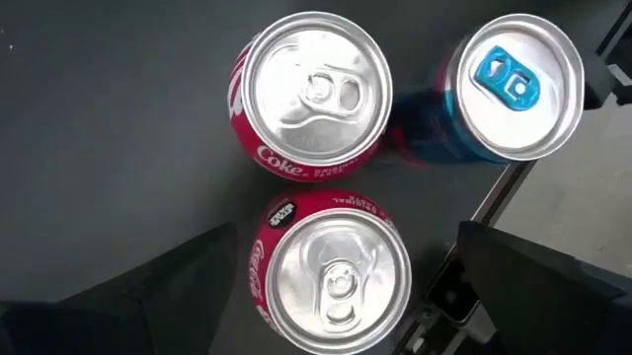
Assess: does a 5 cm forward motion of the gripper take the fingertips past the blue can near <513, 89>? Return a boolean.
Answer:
True
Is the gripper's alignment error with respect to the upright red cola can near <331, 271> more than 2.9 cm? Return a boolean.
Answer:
False
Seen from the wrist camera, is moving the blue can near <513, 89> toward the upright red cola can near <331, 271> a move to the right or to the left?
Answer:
left
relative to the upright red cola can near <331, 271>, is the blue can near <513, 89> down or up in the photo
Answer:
up
